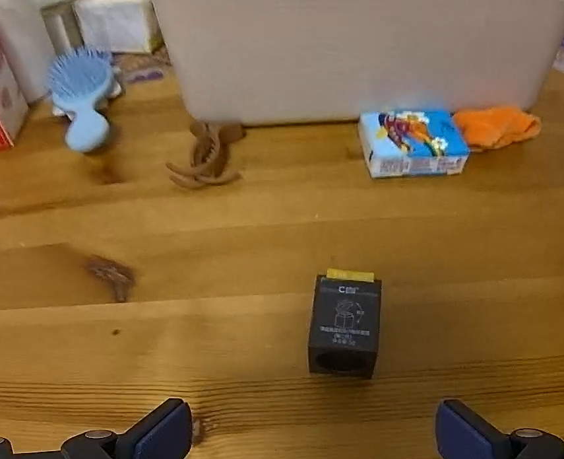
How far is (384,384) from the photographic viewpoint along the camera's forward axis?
23.7 centimetres

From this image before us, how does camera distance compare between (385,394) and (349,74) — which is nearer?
(385,394)

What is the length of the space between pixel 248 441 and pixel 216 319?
7.1 centimetres

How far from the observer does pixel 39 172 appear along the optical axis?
0.356m

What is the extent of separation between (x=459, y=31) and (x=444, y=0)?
0.027 meters

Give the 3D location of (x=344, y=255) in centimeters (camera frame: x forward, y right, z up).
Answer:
(28.8, 3.6, -1.5)

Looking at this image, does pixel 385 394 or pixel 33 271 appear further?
pixel 33 271

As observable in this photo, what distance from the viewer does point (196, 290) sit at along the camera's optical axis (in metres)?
0.279

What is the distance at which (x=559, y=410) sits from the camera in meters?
0.218

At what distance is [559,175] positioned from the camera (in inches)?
12.62

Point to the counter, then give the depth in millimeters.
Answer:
(252,254), 292 millimeters

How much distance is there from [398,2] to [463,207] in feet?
0.445

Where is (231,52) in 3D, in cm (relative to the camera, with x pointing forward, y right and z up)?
(29.3, -3.2, 11.1)

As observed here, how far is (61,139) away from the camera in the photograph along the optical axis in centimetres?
37.8

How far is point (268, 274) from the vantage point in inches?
11.13

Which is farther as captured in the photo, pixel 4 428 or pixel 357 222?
pixel 357 222

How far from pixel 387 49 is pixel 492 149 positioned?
112 millimetres

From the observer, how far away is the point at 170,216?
0.315 metres
